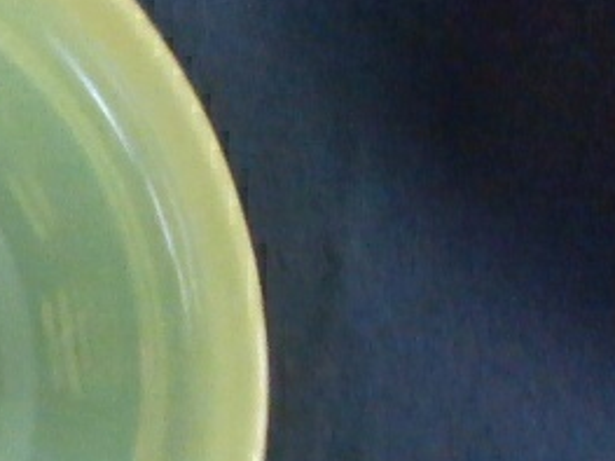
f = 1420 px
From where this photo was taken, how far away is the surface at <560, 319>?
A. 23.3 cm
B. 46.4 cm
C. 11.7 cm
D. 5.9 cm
A
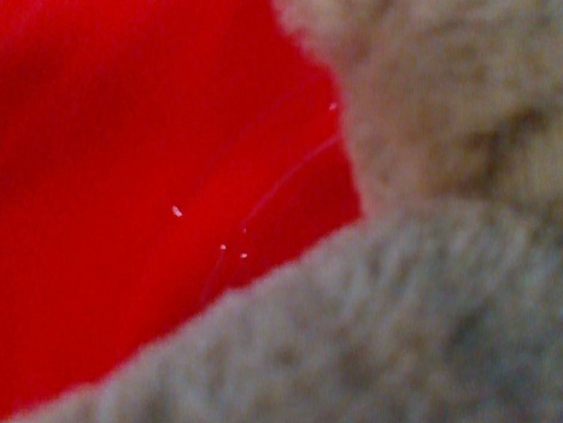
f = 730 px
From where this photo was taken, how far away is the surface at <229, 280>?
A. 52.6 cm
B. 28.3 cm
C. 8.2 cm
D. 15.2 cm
D
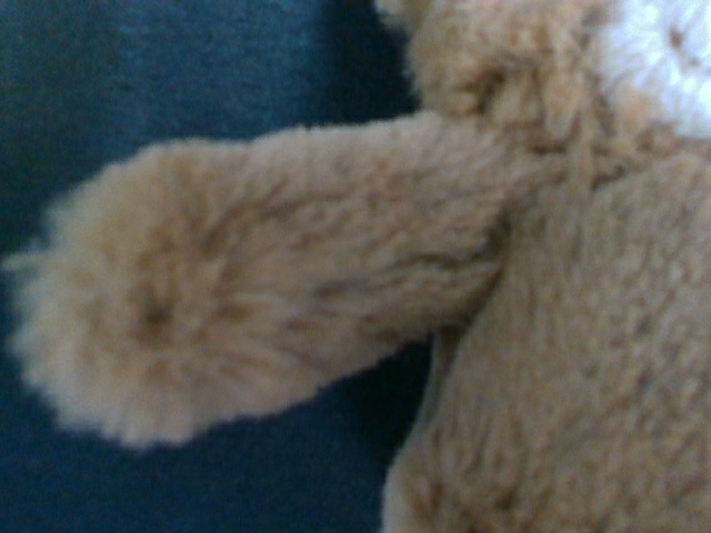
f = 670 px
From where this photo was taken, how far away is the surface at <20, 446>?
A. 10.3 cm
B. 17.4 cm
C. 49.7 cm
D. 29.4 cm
A
